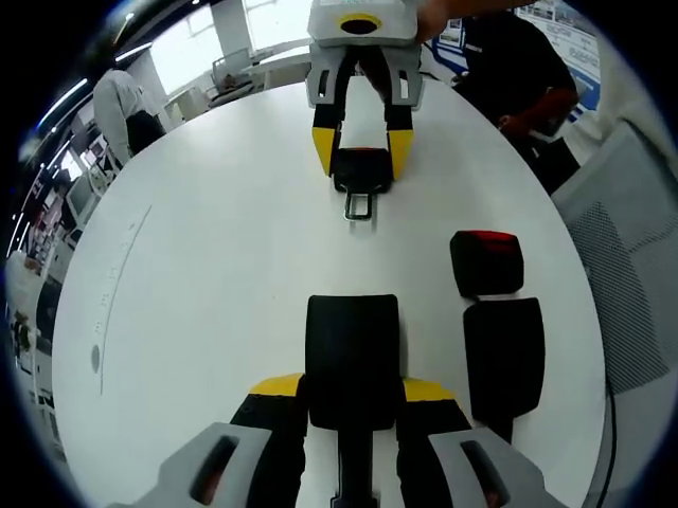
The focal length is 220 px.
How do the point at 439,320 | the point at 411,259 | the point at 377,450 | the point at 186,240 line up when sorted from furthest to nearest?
the point at 186,240
the point at 411,259
the point at 439,320
the point at 377,450

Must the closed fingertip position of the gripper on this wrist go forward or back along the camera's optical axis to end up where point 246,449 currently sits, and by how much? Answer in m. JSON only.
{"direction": "back", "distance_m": 0.070}

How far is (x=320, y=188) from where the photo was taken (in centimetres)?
20.3

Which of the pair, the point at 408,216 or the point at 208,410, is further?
the point at 408,216

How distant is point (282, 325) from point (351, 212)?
0.350 ft

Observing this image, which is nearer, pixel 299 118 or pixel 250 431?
pixel 250 431

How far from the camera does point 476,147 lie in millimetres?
231

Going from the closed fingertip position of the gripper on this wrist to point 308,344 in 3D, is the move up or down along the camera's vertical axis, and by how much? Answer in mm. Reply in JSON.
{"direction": "up", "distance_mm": 23}

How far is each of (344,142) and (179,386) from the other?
308 millimetres

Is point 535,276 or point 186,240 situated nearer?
point 535,276

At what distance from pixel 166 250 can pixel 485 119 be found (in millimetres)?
534

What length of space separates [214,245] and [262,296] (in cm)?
8.2

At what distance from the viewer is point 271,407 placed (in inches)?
2.81

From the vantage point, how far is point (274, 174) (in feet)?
0.73

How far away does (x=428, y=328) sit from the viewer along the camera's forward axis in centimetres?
13.6

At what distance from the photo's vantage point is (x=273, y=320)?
148mm

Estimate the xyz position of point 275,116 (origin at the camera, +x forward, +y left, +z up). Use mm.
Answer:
(317, 129, 272)

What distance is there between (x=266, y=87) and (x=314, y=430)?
2161mm

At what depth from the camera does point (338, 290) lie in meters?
0.15

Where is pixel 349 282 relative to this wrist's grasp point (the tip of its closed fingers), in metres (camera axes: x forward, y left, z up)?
(0.041, 0.003, 0.050)

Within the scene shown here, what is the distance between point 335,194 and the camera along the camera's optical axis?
0.650 feet

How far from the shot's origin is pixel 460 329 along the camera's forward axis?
13.3 cm

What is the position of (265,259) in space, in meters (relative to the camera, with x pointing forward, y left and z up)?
(0.171, 0.066, 0.008)

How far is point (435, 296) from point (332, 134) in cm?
15.5

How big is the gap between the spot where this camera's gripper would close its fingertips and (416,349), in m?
0.04

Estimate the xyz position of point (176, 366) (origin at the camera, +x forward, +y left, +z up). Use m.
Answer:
(0.132, 0.142, -0.081)

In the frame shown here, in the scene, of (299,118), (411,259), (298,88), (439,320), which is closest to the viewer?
(439,320)
